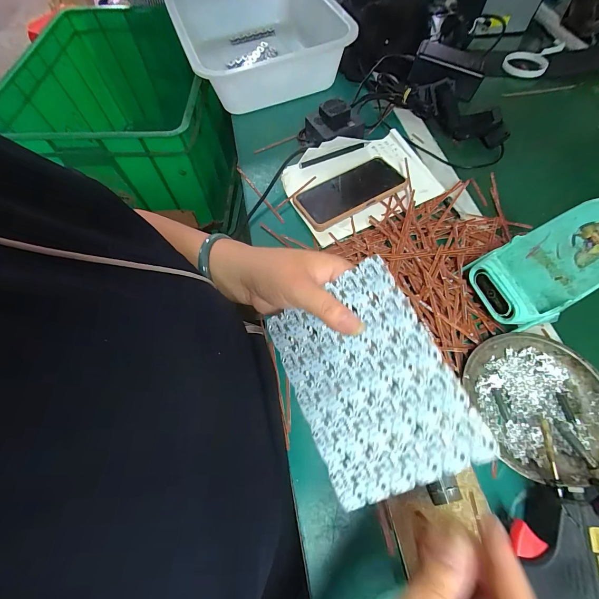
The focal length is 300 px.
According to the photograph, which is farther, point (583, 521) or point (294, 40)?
point (294, 40)

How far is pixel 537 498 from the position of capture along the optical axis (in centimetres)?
28.4

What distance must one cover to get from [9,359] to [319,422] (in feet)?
0.89

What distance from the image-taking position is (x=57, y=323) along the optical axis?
0.27 metres

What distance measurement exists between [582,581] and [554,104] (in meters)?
0.75

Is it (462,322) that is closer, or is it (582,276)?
(582,276)

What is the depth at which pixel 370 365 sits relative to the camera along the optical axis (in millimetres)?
215

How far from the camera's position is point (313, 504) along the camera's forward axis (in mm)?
294

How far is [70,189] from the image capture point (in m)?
0.20

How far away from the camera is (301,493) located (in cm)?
29.9

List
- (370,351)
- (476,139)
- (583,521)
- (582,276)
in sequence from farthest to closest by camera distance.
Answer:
(476,139) → (582,276) → (583,521) → (370,351)

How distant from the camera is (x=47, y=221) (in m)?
0.18

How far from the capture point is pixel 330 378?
22.5cm

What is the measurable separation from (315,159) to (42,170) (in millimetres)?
383

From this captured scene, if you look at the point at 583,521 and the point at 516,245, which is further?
the point at 516,245

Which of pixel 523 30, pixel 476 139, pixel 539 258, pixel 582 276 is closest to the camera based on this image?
pixel 582 276

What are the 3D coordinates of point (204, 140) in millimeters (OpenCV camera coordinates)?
(-273, -459, 867)

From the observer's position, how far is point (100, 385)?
0.29 meters

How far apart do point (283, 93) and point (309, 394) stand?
586mm

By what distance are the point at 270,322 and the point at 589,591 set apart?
319mm

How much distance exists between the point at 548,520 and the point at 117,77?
155.8 cm

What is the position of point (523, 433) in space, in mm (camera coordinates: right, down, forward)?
(227, 136, 305)

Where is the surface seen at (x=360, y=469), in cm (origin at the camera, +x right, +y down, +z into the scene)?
(4.2, 11.6, 20.5)
